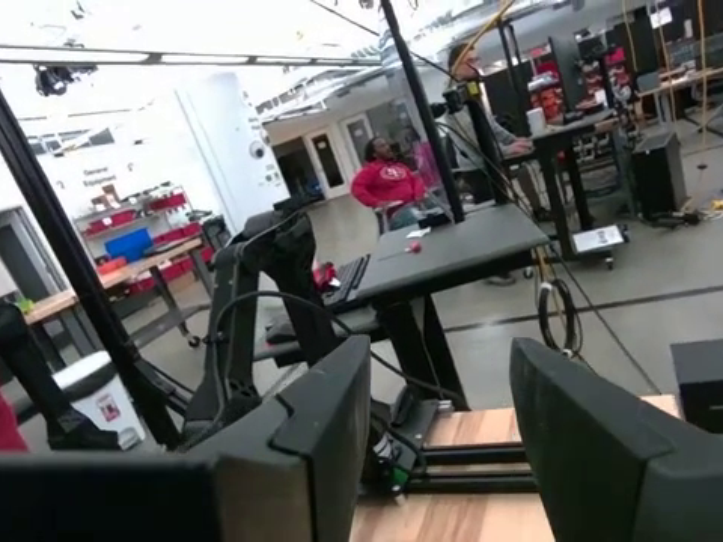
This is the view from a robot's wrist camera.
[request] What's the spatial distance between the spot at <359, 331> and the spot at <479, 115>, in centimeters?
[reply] 71.6
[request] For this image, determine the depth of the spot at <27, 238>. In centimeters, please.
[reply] 436.7
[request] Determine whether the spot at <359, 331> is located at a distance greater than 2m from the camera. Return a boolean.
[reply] False
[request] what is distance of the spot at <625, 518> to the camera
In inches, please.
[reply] 2.3
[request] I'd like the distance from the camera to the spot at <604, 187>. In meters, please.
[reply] 4.010
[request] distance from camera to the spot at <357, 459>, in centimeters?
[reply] 9.1
